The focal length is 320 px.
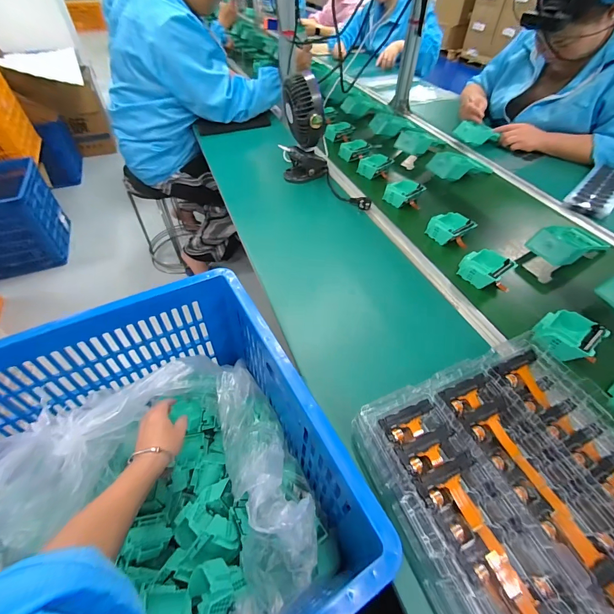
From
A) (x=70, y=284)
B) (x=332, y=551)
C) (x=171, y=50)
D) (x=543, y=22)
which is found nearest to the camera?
(x=332, y=551)

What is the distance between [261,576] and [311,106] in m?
0.899

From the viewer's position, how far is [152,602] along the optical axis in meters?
0.449

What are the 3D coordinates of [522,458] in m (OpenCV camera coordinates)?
(0.239, 0.168, 0.355)

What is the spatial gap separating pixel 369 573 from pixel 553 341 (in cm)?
44.6

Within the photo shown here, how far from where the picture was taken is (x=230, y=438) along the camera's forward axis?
54.0 centimetres

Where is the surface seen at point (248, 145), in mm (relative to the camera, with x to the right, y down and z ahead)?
(-208, -577, 1148)

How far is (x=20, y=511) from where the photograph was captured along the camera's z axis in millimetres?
497

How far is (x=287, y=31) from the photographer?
0.958 m

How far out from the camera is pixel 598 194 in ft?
2.830

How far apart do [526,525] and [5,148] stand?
2.631 m

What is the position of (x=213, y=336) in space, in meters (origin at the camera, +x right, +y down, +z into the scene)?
(-0.193, 0.061, 0.658)

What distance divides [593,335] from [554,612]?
410mm

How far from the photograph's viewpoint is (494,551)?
0.999 feet

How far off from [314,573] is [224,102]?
4.295ft

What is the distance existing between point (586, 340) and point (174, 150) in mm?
1374

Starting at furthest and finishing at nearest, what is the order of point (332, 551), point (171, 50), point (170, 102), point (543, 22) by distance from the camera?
point (170, 102) > point (171, 50) > point (543, 22) > point (332, 551)

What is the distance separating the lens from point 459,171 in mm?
913

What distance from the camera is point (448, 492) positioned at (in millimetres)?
327

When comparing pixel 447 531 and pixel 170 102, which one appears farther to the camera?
pixel 170 102

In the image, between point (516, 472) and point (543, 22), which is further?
point (543, 22)

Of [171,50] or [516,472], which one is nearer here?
[516,472]

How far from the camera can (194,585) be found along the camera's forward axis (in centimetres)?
47.9
